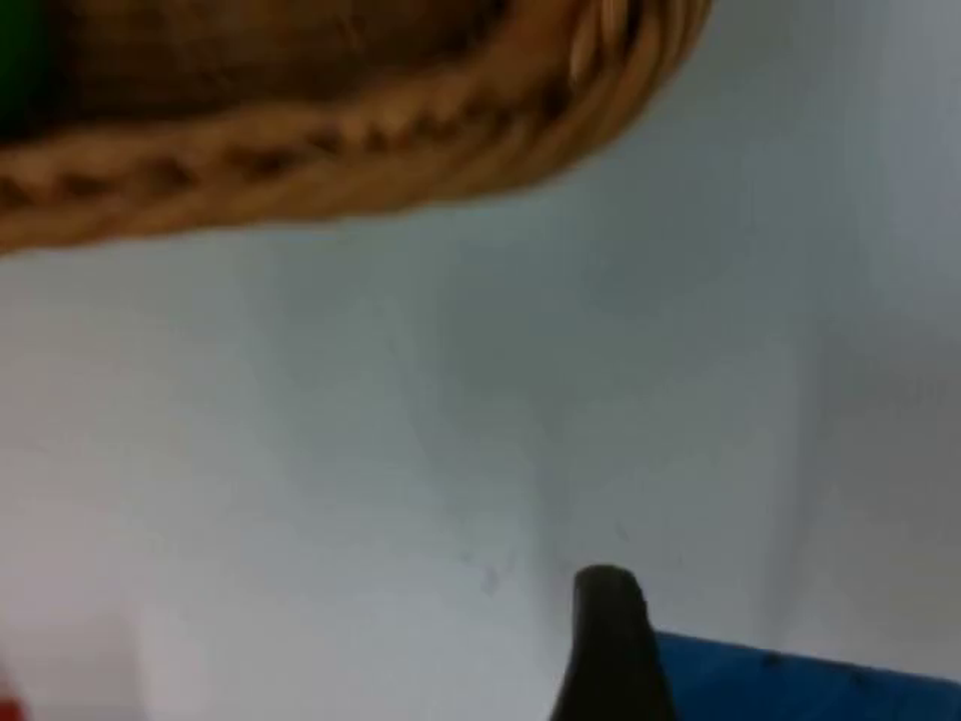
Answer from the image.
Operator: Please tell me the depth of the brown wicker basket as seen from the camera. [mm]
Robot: around 186 mm
